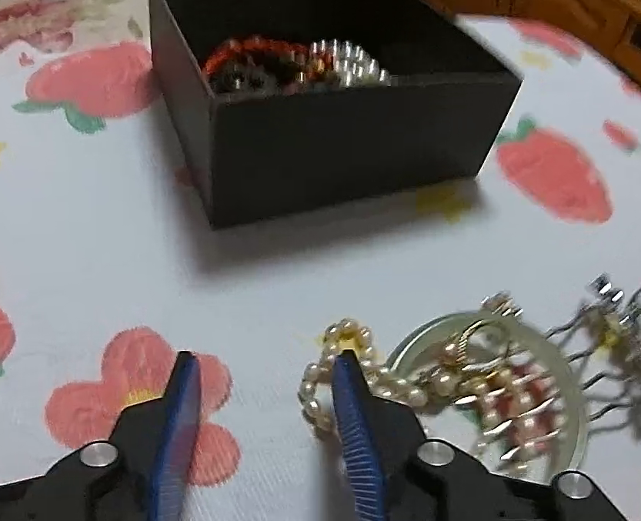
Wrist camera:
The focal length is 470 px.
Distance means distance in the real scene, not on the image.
What distance separates the point at (x=538, y=210) from the point at (x=461, y=315)?
Roughly 3.7 in.
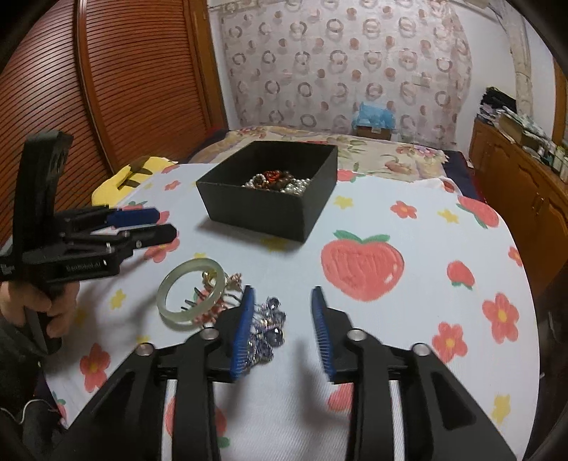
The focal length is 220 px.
What distance separates the point at (x=425, y=119) from the point at (x=258, y=339)?
Roughly 83.2 in.
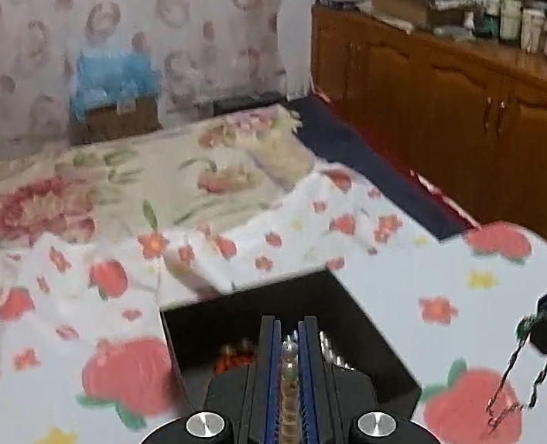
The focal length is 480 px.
What distance separates the point at (x=244, y=236) from the point at (x=336, y=168)?
Roughly 12.9 in.
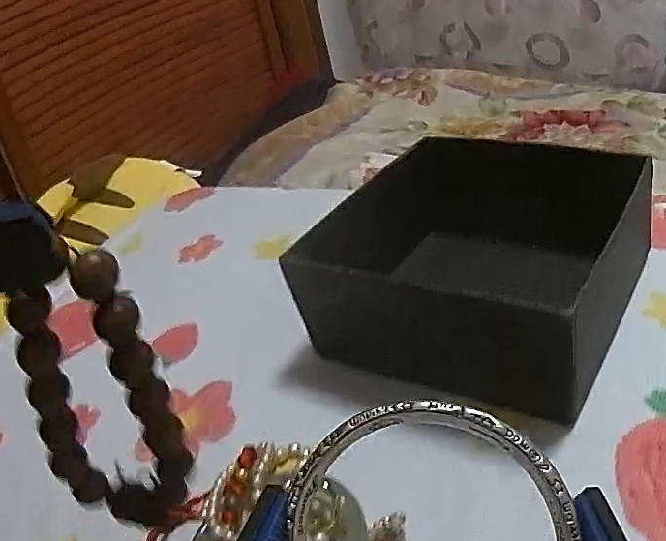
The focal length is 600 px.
What distance separates the point at (x=247, y=490) from the point at (x=95, y=2)?
Roughly 40.4 in.
